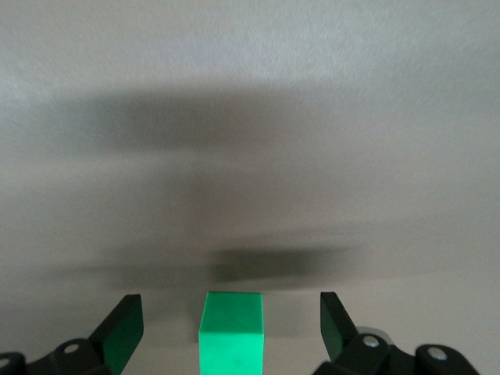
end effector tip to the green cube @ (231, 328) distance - 1.5 cm
